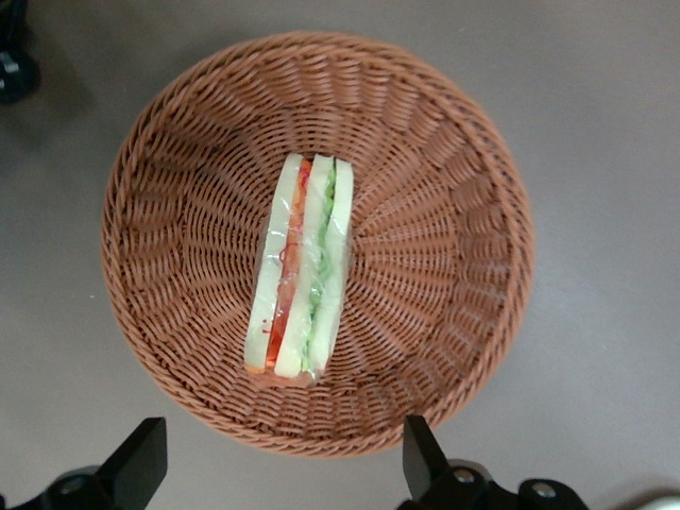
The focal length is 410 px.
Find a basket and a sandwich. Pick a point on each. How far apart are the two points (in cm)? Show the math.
Basket: at (447, 214), depth ≈ 31.1 cm
Sandwich: at (302, 267), depth ≈ 24.7 cm
Gap across the image ≈ 11.0 cm
Depth gap = 31.1 - 24.7 = 6.4 cm
Total distance = √(gap across the image² + depth gap²) = √(11.0² + 6.4²) = 12.7 cm
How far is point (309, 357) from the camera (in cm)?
22.7
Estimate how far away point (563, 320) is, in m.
0.33
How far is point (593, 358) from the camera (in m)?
0.34
